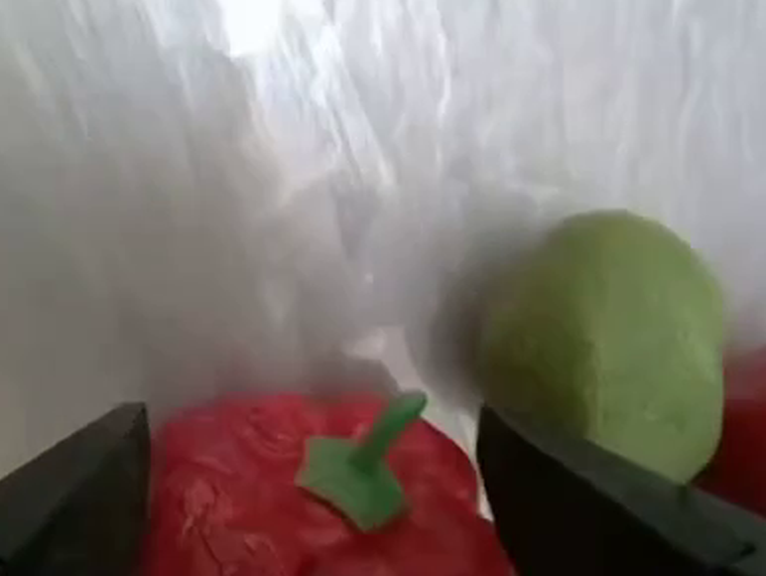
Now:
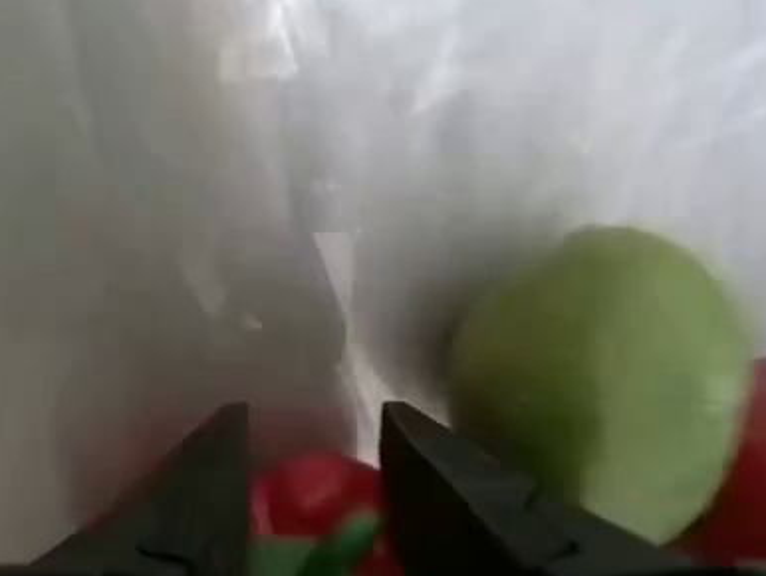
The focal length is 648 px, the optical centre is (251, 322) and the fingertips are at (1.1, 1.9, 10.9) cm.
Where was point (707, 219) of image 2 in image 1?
[696, 225]
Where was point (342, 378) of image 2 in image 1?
[384, 363]
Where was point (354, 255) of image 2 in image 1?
[389, 250]
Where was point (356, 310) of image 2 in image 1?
[396, 304]
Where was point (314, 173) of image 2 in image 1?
[348, 184]
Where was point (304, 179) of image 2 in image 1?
[339, 183]
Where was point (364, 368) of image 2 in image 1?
[408, 363]
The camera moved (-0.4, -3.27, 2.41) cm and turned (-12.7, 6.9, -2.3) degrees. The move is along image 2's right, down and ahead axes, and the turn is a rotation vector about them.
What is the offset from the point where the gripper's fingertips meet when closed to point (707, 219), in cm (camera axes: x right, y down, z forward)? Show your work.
Match in image 1: (696, 225)
Lens distortion: small
Without the rotation = (696, 225) rotated by (12.7, -6.9, 2.3) degrees = (616, 100)
Disparity in y = 100 − 219 = -119 px
Pixels from centre = 100 − 322 = -222 px
Depth = (focal length × move down − pixels from centre × move ahead) / disparity = (648 × (-3.27) − (-222) × 2.41) / (-119) = (-2118.96 − (-535.02)) / (-119) = -1583.94 / (-119) = 13.3 cm
Right of the camera = (x − centre x) × depth / focal length = (707 − 251) × 13.3 / 648 = 9.4 cm
Down from the camera = (y − centre y) × depth / focal length = (219 − 322) × 13.3 / 648 = -2.1 cm
Offset = (right, down, depth) − fingertips = (9.4, -2.1, 13.3) − (1.1, 1.9, 10.9) = (8.3, -4.0, 2.4) cm
Would the fingertips close on that exact spot? no
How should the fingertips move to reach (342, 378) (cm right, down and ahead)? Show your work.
Match in image 1: (384, 363)
Lens distortion: small
Without the rotation = (384, 363) rotated by (12.7, -6.9, 2.3) degrees = (306, 223)
Disparity in y = 223 − 378 = -155 px
Pixels from centre = 223 − 322 = -99 px
Depth = (focal length × move down − pixels from centre × move ahead) / disparity = (648 × (-3.27) − (-99) × 2.41) / (-155) = (-2118.96 − (-238.59)) / (-155) = -1880.37 / (-155) = 12.1 cm
Right of the camera = (x − centre x) × depth / focal length = (342 − 251) × 12.1 / 648 = 1.7 cm
Down from the camera = (y − centre y) × depth / focal length = (378 − 322) × 12.1 / 648 = 1.0 cm
Offset = (right, down, depth) − fingertips = (1.7, 1.0, 12.1) − (1.1, 1.9, 10.9) = (0.6, -0.9, 1.2) cm
Would the fingertips close on that exact spot? maybe
